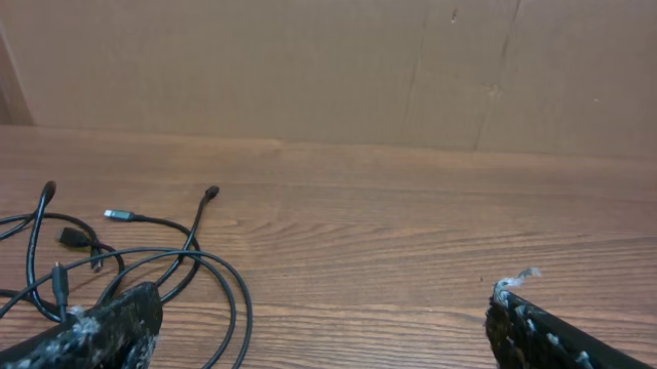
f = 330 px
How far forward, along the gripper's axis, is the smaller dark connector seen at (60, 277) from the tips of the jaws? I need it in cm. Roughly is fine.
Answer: About 13 centimetres along the axis.
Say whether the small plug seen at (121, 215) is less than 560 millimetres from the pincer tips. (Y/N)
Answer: Y
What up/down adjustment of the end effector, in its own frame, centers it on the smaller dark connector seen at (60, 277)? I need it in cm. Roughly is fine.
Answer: Shift 10 centimetres down.
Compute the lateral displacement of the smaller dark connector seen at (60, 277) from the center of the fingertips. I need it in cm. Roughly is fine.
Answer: 21 centimetres to the left.
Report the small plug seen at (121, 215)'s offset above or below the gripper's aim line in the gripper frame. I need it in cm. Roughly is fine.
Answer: It's 13 centimetres down in the gripper's frame.
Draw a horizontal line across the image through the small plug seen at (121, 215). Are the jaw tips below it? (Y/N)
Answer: Y.
